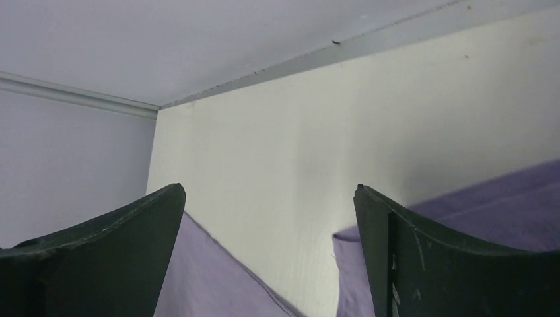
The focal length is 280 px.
> How far would the fingers have to move in a straight line to touch the cloth at [502, 211]?
(A) 6.4 inches
(B) 2.6 inches
(C) 4.1 inches
(D) 1.7 inches
(C)
